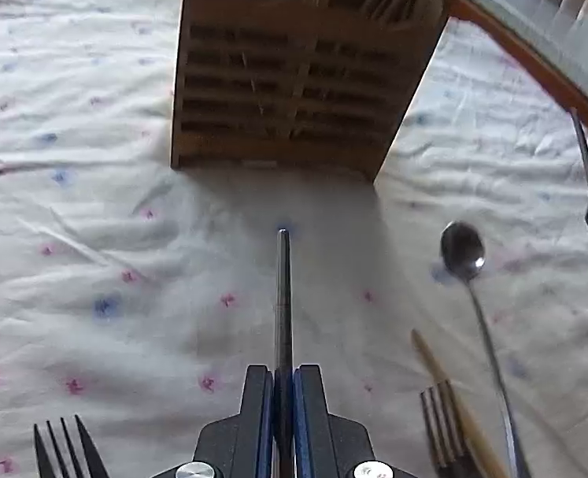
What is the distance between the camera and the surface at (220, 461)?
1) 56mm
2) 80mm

2) 80mm

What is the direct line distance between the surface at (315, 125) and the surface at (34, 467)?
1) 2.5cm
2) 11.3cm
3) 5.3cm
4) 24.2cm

4) 24.2cm

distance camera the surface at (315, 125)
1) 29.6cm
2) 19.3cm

1) 29.6cm

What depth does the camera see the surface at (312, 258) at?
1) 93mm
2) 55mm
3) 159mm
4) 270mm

4) 270mm

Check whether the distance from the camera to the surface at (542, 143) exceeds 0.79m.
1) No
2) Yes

1) No

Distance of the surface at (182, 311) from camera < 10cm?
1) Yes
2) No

2) No

